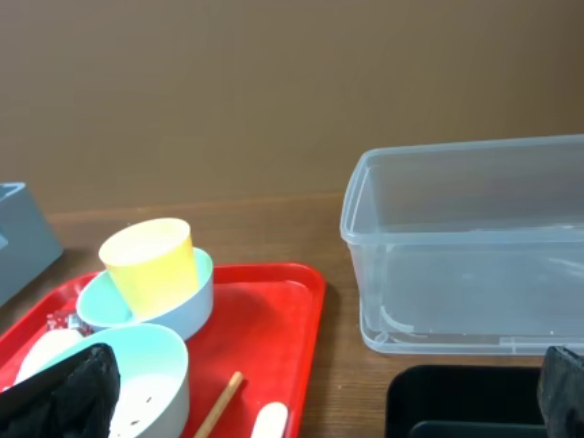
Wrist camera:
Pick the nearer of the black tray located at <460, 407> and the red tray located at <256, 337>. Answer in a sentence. Out of the black tray located at <460, 407> and the red tray located at <256, 337>, closest to the camera is the black tray.
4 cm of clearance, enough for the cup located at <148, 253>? Nope
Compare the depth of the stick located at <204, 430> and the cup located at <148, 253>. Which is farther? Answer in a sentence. Comparing the stick located at <204, 430> with the cup located at <148, 253>, the object at greater depth is the cup.
